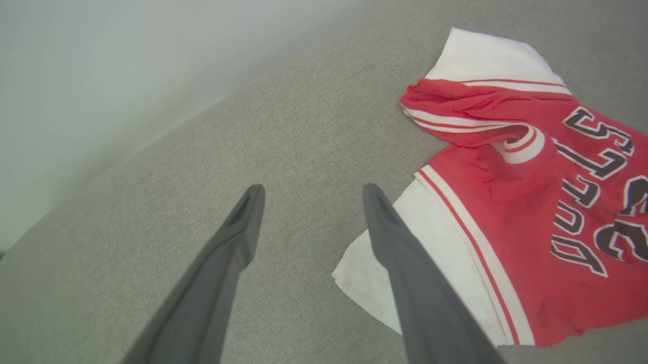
sensor-to-spot at pixel column 574, row 118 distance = 8.3 inches
the spot at pixel column 56, row 150 distance from lens = 16.5 inches
viewer distance to the spot at pixel column 587, row 151 = 8.3 inches
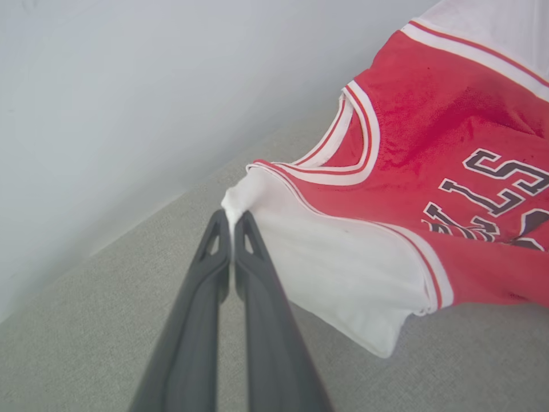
sensor-to-spot at pixel column 122, row 298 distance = 12.8 inches
the spot at pixel column 205, row 134 distance from lens = 21.3 inches
viewer distance to the spot at pixel column 379, row 24 = 23.4 inches
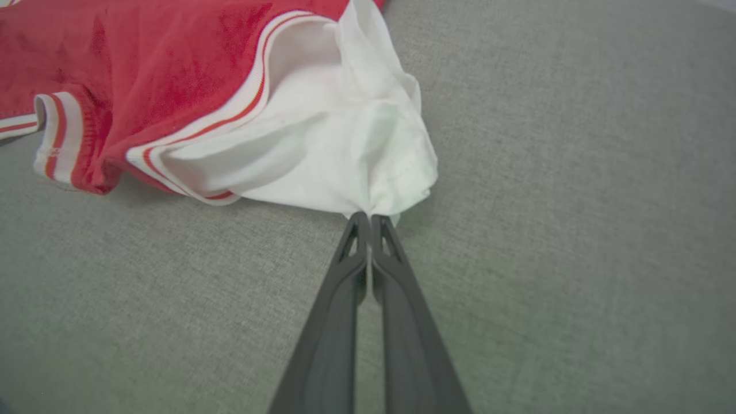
sensor-to-spot at pixel column 192, row 252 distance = 5.6 inches
the spot at pixel column 128, row 390 distance from lens = 4.7 inches
viewer distance to the spot at pixel column 644, row 57 = 8.7 inches
